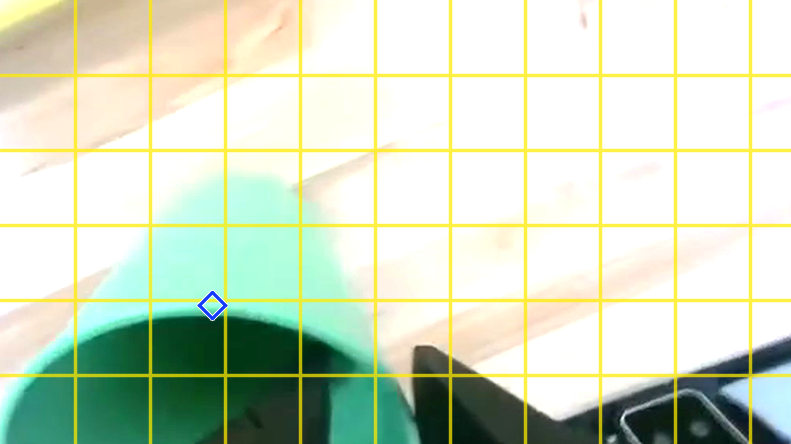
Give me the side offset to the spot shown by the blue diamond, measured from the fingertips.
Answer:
left: 30 mm
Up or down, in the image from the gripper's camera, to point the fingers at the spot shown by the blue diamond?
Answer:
up
